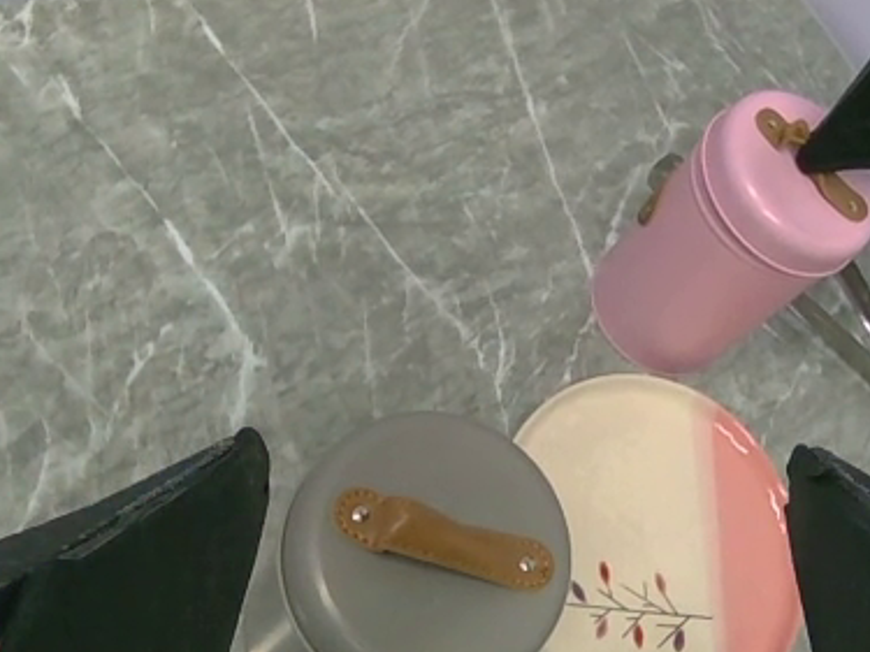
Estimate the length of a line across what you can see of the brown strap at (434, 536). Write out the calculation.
True size ≈ 8.3 cm
Opposite edges: (336, 510), (553, 568)
Size in pixels = sqrt((553 - 336)^2 + (568 - 510)^2) = 225 px
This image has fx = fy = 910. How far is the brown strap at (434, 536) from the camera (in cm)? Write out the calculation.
Depth = focal length * true size / size in pixels = 910 * 8.3 / 225 = 33.6 cm
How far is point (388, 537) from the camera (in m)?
0.307
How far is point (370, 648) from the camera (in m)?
0.304
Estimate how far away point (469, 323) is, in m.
0.566
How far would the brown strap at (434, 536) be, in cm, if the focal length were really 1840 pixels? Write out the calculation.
Depth = focal length * true size / size in pixels = 1840 * 8.3 / 225 = 67.9 cm
